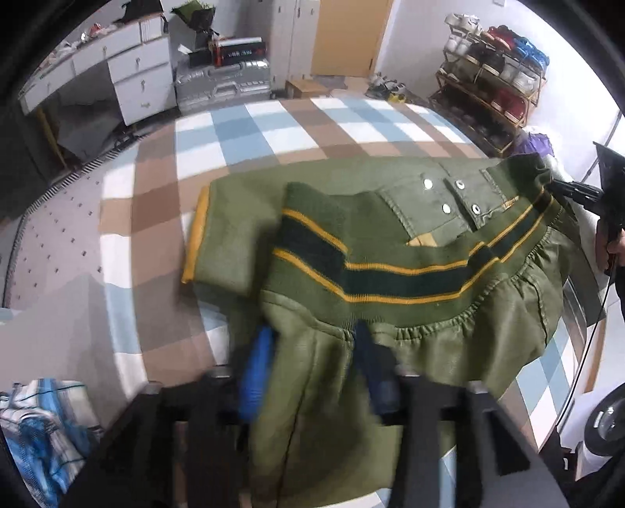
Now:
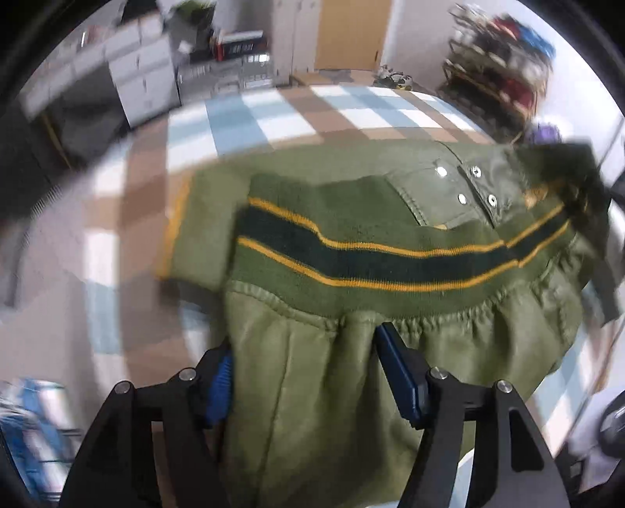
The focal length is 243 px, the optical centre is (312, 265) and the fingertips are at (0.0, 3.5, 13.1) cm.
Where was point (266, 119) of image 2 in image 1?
[271, 131]
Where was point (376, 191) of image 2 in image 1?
[372, 205]
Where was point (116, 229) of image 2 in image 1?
[129, 233]
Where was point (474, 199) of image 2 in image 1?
[459, 208]
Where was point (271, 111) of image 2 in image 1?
[275, 122]
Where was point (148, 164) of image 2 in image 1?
[158, 171]
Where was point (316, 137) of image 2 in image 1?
[319, 151]
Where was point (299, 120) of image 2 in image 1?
[301, 133]
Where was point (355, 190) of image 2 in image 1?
[354, 204]
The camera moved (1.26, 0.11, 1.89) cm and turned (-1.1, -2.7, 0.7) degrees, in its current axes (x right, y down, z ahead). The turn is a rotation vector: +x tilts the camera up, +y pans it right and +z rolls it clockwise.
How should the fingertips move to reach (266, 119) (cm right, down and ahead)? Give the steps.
Match in image 1: (271, 131)
Lens distortion: noticeable, but triangulation still works here
Without the rotation = (271, 131) rotated by (1.1, 2.7, -0.7) degrees = (281, 126)
Shift in x = 281 - 266 = 15 px
Pixels from centre = 281 - 312 = -31 px
Depth = (focal length * move right - pixels from centre * move ahead) / shift = (243 * 1.26 - (-31) * 1.89) / 15 = (306.18 - (-58.59)) / 15 = 364.77 / 15 = 24.3 cm
Right of the camera ~ -5.3 cm
Down from the camera ~ -17.0 cm
From the fingertips = (right, down, depth) - fingertips = (-5.3, -17.0, 24.3) - (0.0, 3.5, 13.1) = (-5.3, -20.5, 11.2) cm
Between the fingers? no
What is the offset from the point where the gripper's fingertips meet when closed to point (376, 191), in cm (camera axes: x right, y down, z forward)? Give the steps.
Match in image 1: (372, 205)
Lens distortion: small
Without the rotation = (372, 205) rotated by (1.1, 2.7, -0.7) degrees = (384, 198)
Shift in x = 384 - 376 = 8 px, too small to triangulate
Estimated depth ~ 17.9 cm
Right of the camera ~ 5.0 cm
Down from the camera ~ -5.7 cm
From the fingertips = (right, down, depth) - fingertips = (5.0, -5.7, 17.9) - (0.0, 3.5, 13.1) = (5.0, -9.2, 4.8) cm
Between the fingers? no
